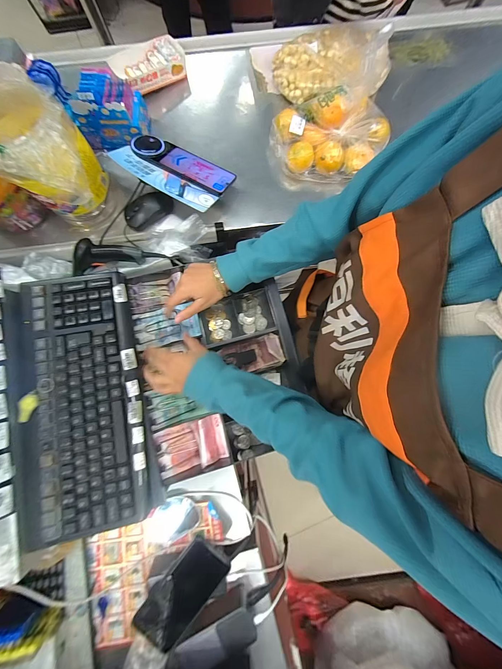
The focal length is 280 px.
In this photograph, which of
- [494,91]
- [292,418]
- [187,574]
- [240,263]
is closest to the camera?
[494,91]

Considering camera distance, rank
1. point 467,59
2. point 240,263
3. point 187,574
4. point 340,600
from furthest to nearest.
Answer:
1. point 340,600
2. point 467,59
3. point 187,574
4. point 240,263

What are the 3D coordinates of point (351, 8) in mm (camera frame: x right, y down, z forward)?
(246, -810, 591)

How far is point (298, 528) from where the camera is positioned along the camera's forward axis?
1353 mm

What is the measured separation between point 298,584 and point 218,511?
1083 mm

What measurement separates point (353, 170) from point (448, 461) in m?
0.594

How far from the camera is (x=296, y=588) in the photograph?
1.326m

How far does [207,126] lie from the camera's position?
619 millimetres

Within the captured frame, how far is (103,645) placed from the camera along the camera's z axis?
1.796ft

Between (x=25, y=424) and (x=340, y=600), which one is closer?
(x=25, y=424)

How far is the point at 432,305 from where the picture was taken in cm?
21.7

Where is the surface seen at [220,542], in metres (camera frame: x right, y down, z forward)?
(-0.059, 0.368, 0.562)

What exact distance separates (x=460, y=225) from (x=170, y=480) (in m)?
0.542

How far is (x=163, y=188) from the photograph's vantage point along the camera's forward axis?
20.41 inches

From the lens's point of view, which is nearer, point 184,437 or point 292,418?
point 292,418

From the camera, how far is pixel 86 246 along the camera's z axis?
1.720 ft

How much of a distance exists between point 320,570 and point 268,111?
176.4cm

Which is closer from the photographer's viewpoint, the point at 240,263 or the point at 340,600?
the point at 240,263

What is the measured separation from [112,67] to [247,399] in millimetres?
858

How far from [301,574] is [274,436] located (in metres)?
1.359

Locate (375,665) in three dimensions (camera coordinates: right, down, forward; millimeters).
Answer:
(398, 1052, 1075)

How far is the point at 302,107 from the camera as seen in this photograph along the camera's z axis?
0.564 meters

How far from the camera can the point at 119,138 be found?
58.1 cm
